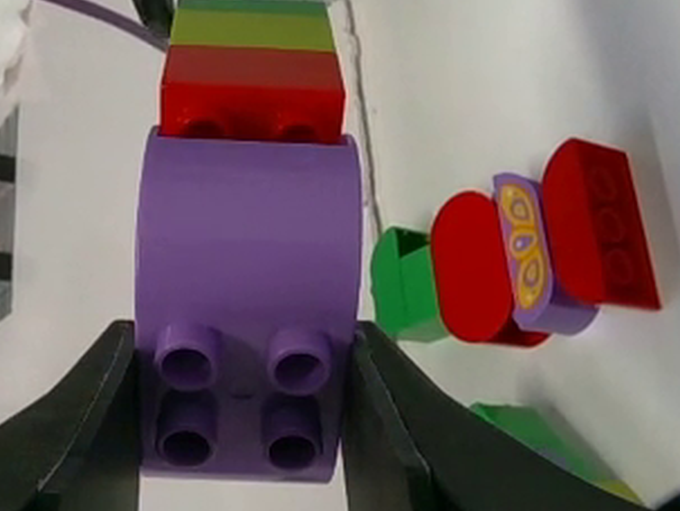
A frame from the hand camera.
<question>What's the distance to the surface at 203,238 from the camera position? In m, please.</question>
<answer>0.121 meters.</answer>
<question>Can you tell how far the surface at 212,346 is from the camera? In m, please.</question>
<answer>0.123 meters.</answer>
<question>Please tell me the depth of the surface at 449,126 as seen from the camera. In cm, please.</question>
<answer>42.5 centimeters.</answer>
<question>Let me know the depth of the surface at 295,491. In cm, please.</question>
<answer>46.8 centimeters.</answer>
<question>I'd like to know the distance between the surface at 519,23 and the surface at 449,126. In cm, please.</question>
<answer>5.7 centimeters.</answer>
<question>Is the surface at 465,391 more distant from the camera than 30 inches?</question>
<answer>No.</answer>
